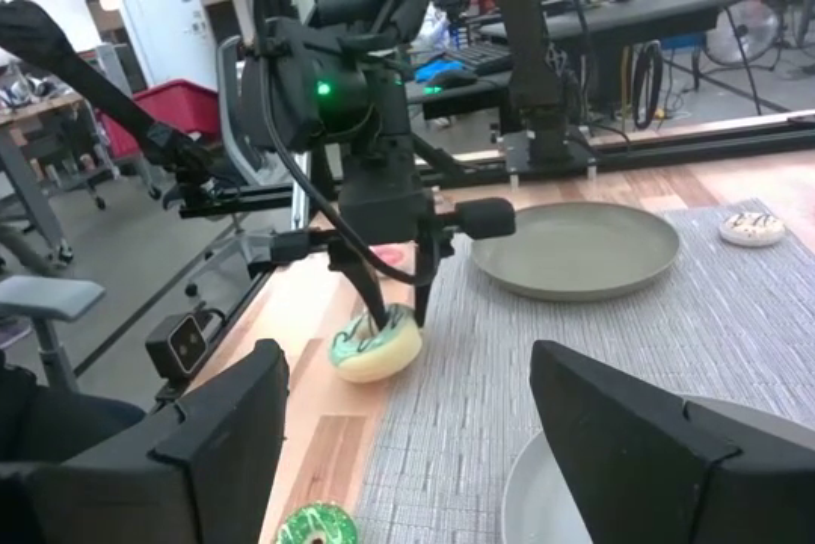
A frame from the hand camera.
Q: What advance is still needed to bring the fingertips level with the donut located at x=370, y=352? Round it.
A: around 25 centimetres
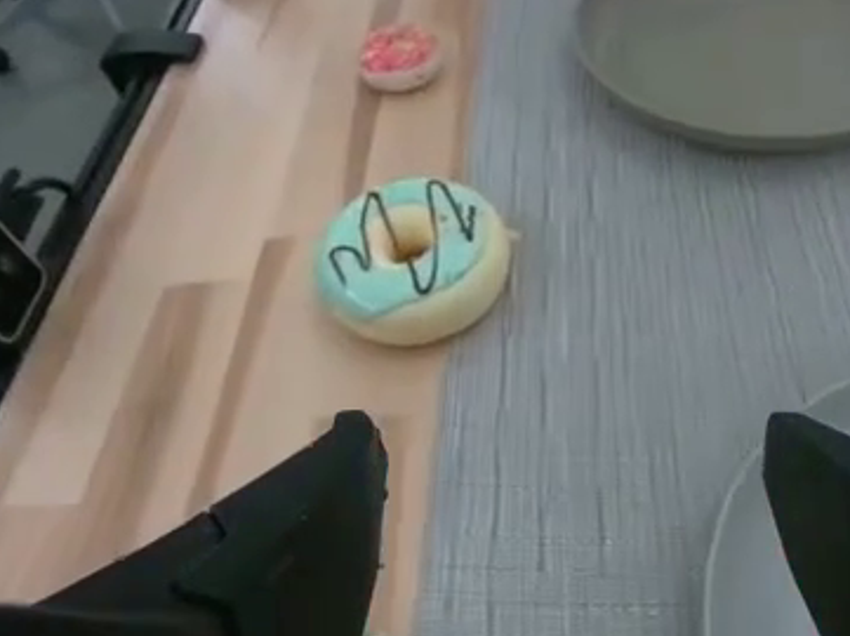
Q: What advance is still needed to bring the fingertips level with the plate located at x=771, y=36? Round it.
A: around 35 centimetres
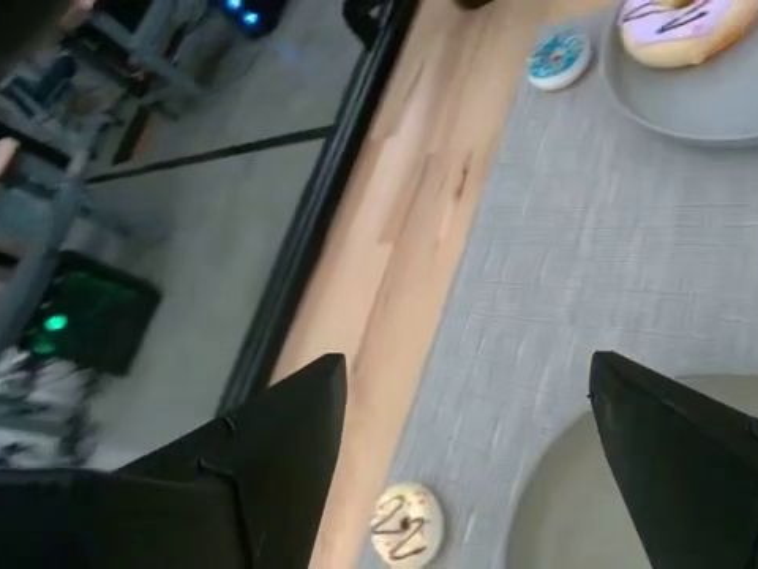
Q: What advance is still needed to bring the fingertips level with the small tan donut located at x=676, y=37? Round it.
A: around 25 centimetres
